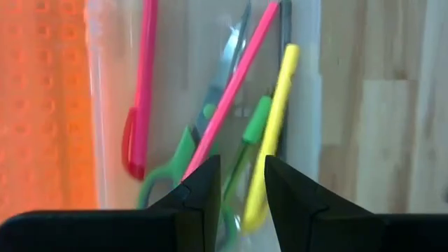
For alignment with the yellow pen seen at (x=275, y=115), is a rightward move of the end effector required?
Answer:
Yes.
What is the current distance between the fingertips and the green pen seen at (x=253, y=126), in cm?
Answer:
Something like 5.2 cm.
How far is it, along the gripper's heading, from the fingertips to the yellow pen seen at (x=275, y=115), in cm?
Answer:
Around 5.1 cm to go.
